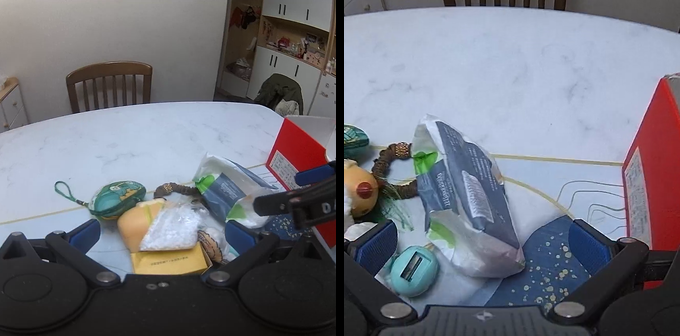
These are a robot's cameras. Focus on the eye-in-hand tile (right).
> Which one is farther, camera-wise: the surface at (661, 227) or the marble table located at (471, 59)?
It's the marble table located at (471, 59).
> Find the distance between the surface at (526, 292) and the camera. No need to be exact.
It's roughly 204 mm from the lens.
> Tell me how far into the scene the surface at (410, 23) sits, measured from the camera. No need to be exact.
Close to 417 mm.
> Estimate how far from the lens the surface at (665, 199) is. No need to be exact.
Maybe 164 mm.
> camera to the surface at (528, 257) distance pls
No need to be exact.
The surface at (528, 257) sits about 220 mm away.
> So how far away from us is the surface at (351, 164) in this picture? No need to be exact.
216 mm or so.
> How far into the scene is the surface at (633, 153), counting from the camera? No need to be exact.
That's 229 mm.
